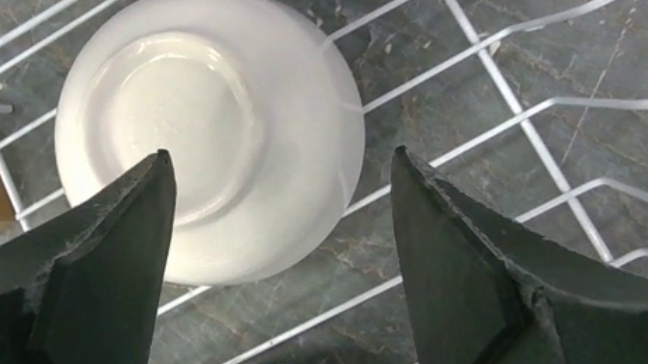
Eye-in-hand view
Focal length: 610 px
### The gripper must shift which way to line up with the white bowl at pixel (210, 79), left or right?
Left, that's it.

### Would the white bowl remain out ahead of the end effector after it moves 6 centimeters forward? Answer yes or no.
no

